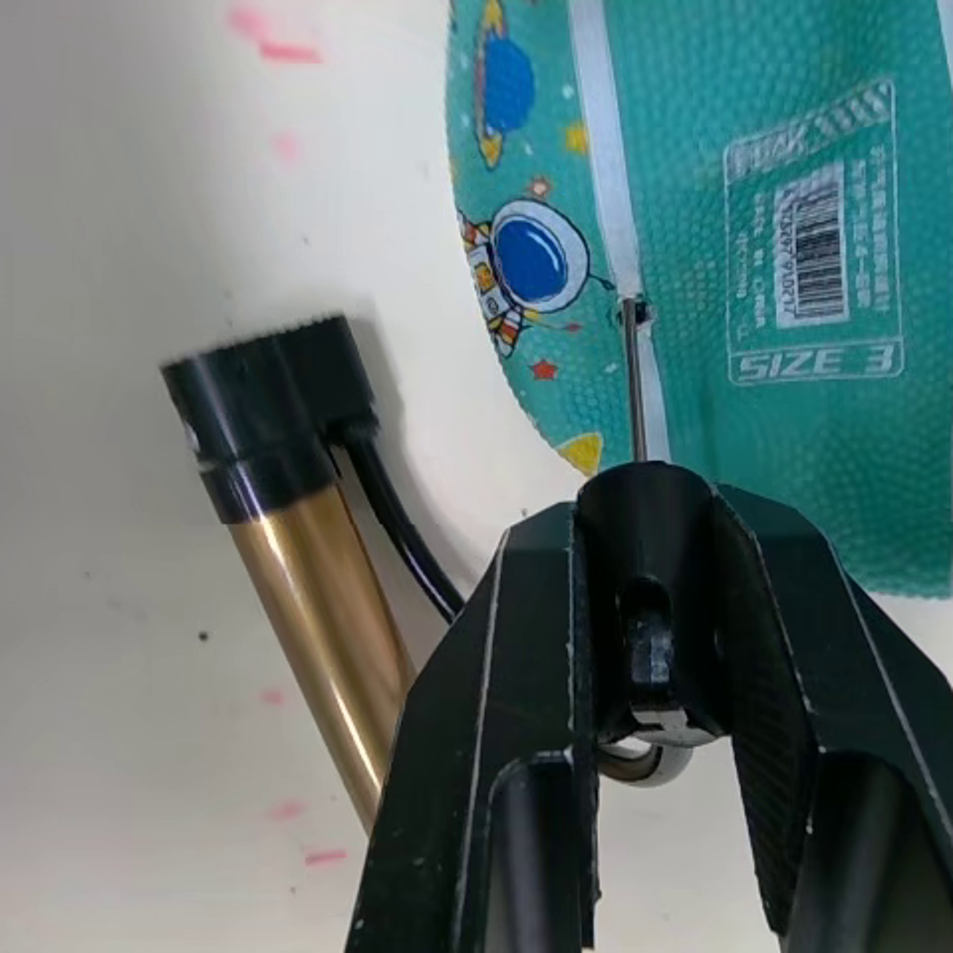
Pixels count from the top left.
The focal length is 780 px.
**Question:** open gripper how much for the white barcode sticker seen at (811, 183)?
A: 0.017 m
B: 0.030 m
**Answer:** B

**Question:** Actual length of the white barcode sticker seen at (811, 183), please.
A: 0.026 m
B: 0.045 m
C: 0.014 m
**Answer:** B

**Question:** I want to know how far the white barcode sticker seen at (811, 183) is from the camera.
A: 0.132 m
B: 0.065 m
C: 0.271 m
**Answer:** A

